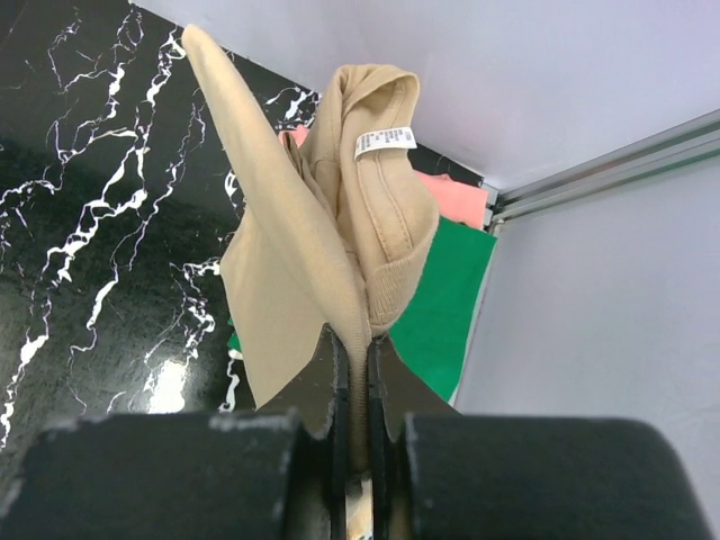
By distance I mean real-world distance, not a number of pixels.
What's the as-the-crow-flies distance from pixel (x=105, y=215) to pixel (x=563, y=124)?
441 millimetres
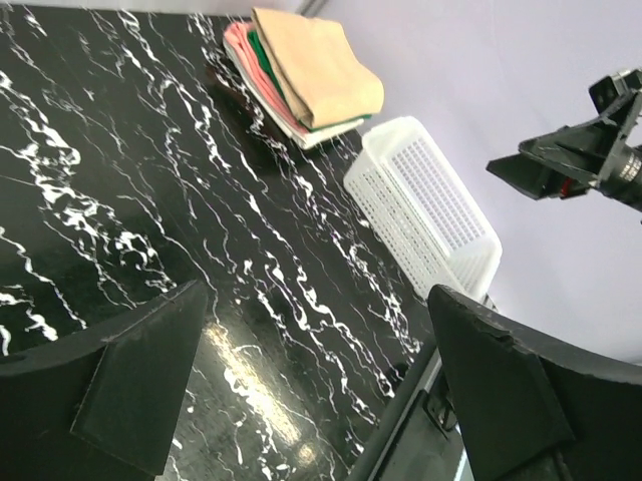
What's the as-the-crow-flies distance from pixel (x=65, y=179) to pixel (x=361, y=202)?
470 millimetres
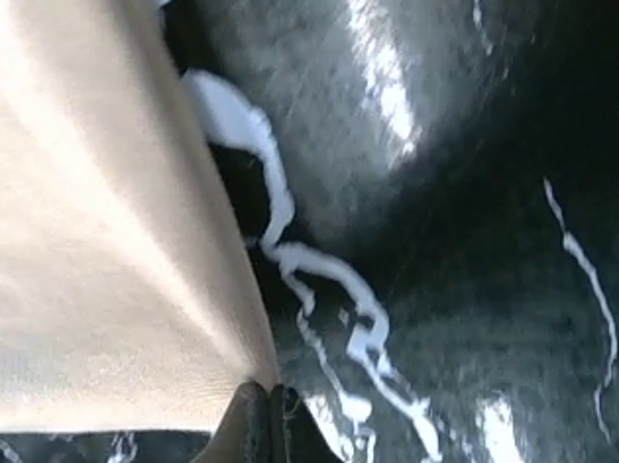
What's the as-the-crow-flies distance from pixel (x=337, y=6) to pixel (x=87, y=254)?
67 millimetres
